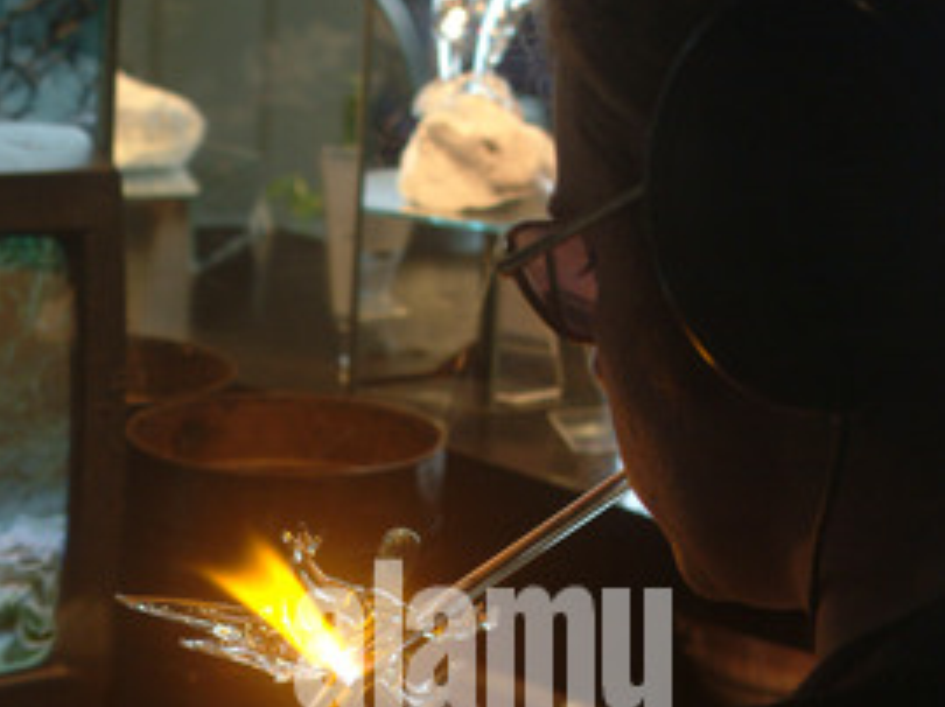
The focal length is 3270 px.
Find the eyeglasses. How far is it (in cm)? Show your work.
Pixel: (558, 267)
Edges: (547, 323), (575, 218)
Apparent size = sqrt((575 - 547)^2 + (323 - 218)^2) = 109 px
True size: about 4.0 cm
Depth = focal length * true size / apparent size = 3270 * 4.0 / 109 = 120.0 cm
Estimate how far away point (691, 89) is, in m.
1.019
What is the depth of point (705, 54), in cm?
101.2
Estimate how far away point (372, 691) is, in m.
1.448
